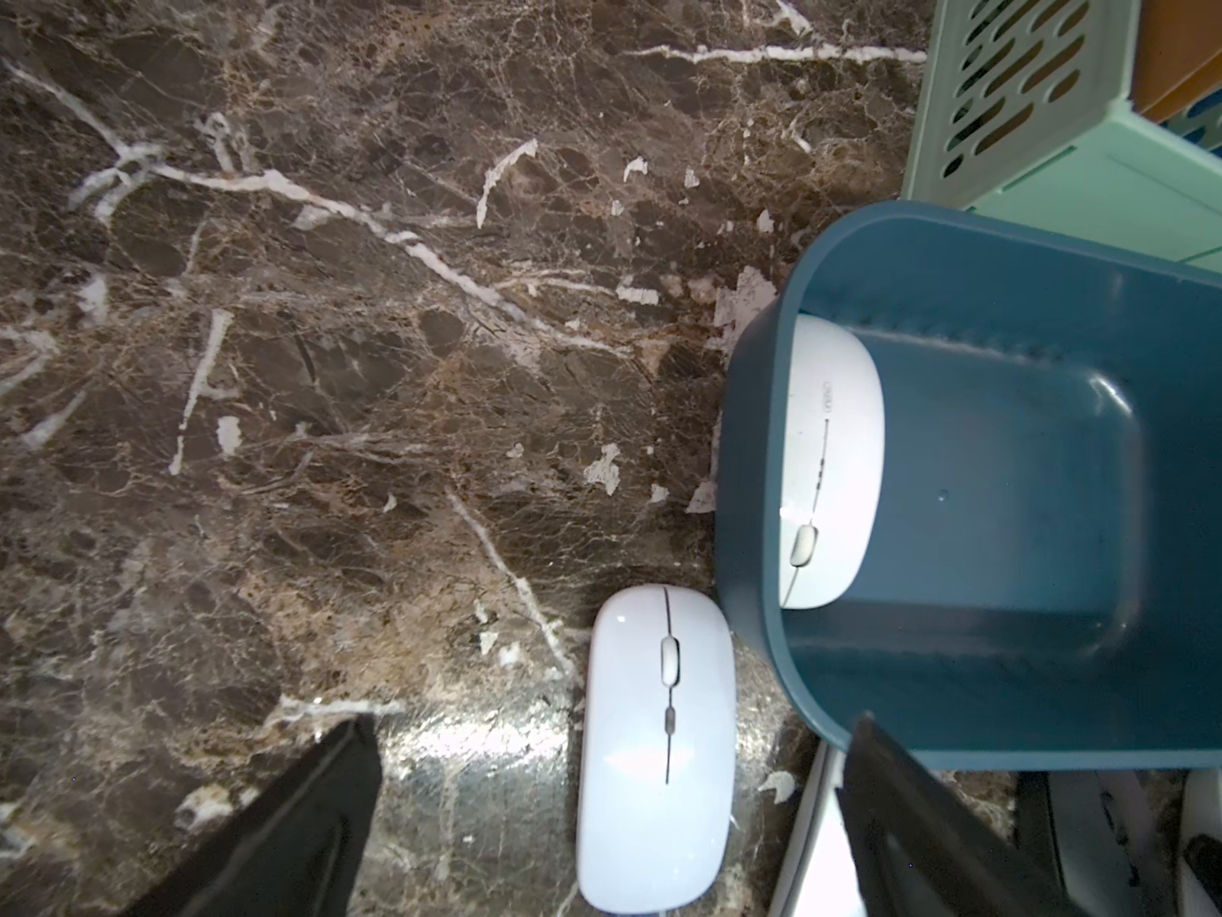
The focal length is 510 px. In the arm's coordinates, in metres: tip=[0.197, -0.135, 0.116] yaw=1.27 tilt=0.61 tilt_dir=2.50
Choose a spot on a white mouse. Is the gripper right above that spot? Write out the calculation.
White mouse: pixel (660, 676)
Spot straight below the gripper: (543, 626)
Gap right in the image ≈ 0.039 m
Gap up in the image ≈ -0.013 m
Image right, in the arm's axes = (cos(yaw), sin(yaw)) = (cos(1.27), sin(1.27)) = (0.296, 0.955)
Image up, in the arm's axes = (-sin(yaw), cos(yaw)) = (-0.955, 0.296)
Move = gap right × image right + gap up × image up = 0.039 × (0.296, 0.955) + (-0.013) × (-0.955, 0.296) = (0.024, 0.033) m
New position = tip + move = (0.197, -0.135) + (0.024, 0.033) = (0.221, -0.102) m
Length of the move = √(0.024² + 0.033²) = 0.041 m
Lined up (within 0.02 m)? 0.041 ≥ 0.02, so no
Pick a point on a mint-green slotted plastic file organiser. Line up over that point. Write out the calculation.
Mint-green slotted plastic file organiser: pixel (1037, 150)
Spot straight below the gripper: (543, 626)
Gap right in the image ≈ 0.160 m
Gap up in the image ≈ 0.156 m
Image right, in the arm's axes = (cos(yaw), sin(yaw)) = (cos(1.27), sin(1.27)) = (0.296, 0.955)
Image up, in the arm's axes = (-sin(yaw), cos(yaw)) = (-0.955, 0.296)
Move = gap right × image right + gap up × image up = 0.160 × (0.296, 0.955) + 0.156 × (-0.955, 0.296) = (-0.102, 0.199) m
New position = tip + move = (0.197, -0.135) + (-0.102, 0.199) = (0.095, 0.064) m
Length of the move = √((-0.102)² + 0.199²) = 0.224 m
Lined up already (within 0.02 m)? 0.224 ≥ 0.02, so no
